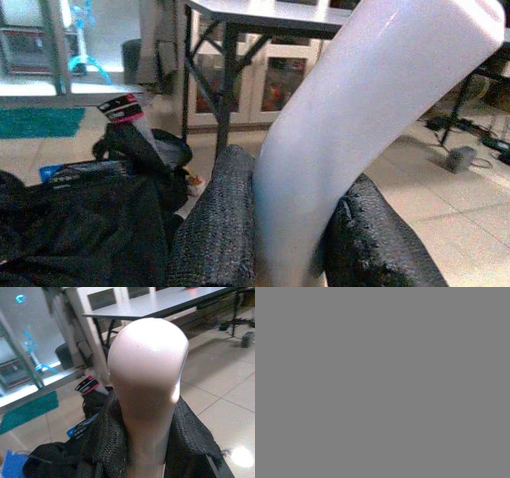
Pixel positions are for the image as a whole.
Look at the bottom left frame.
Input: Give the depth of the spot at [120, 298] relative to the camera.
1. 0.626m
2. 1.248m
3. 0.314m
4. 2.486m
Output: 2
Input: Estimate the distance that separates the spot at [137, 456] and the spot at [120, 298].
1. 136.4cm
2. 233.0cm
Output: 1
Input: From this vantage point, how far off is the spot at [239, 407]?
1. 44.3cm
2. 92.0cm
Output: 2
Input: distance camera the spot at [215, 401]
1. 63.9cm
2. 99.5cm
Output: 2
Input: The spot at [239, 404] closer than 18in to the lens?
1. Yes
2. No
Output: 2
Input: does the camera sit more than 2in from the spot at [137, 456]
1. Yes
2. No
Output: 1
